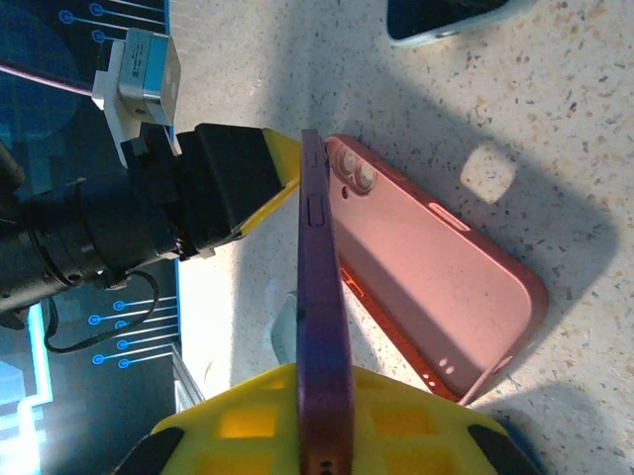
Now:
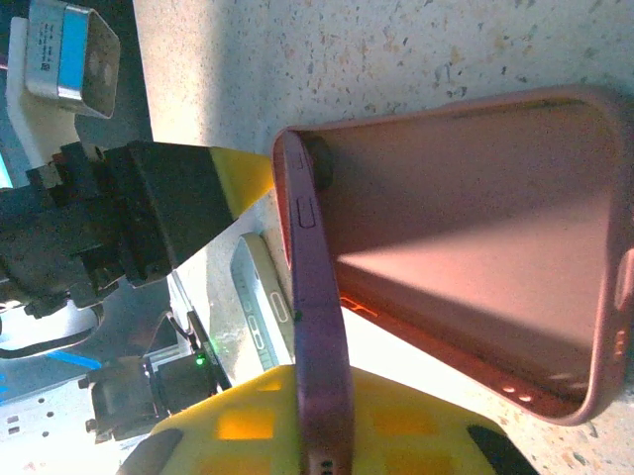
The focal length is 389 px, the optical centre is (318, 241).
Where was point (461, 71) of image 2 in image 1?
[486, 109]
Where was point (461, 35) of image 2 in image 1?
[482, 87]
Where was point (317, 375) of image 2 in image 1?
on the gripper
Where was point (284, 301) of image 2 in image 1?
hidden
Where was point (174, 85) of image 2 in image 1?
hidden
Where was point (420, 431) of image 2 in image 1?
on the gripper
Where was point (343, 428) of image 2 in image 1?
on the gripper
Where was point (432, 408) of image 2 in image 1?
on the gripper
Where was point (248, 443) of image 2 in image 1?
on the gripper
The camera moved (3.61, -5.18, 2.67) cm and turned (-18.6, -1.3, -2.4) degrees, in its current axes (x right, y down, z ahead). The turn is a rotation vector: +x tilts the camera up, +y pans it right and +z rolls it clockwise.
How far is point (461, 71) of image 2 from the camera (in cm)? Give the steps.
Same point in image 1: (486, 109)
Lens distortion: small
Without the rotation = (486, 109) rotated by (18.6, 1.3, 2.4) degrees = (539, -49)
Disparity in y = -49 - 71 = -120 px
Pixels from centre = -49 - 241 = -290 px
Depth = (focal length × move down - pixels from centre × move ahead) / disparity = (389 × (-5.18) - (-290) × 2.67) / (-120) = (-2015.02 - (-774.3)) / (-120) = -1240.72 / (-120) = 10.3 cm
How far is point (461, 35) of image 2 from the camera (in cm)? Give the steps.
Same point in image 1: (482, 87)
Lens distortion: small
Without the rotation = (482, 87) rotated by (18.6, 1.3, 2.4) degrees = (540, -81)
Disparity in y = -81 - 35 = -116 px
Pixels from centre = -81 - 241 = -322 px
Depth = (focal length × move down - pixels from centre × move ahead) / disparity = (389 × (-5.18) - (-322) × 2.67) / (-116) = (-2015.02 - (-859.74)) / (-116) = -1155.28 / (-116) = 10.0 cm
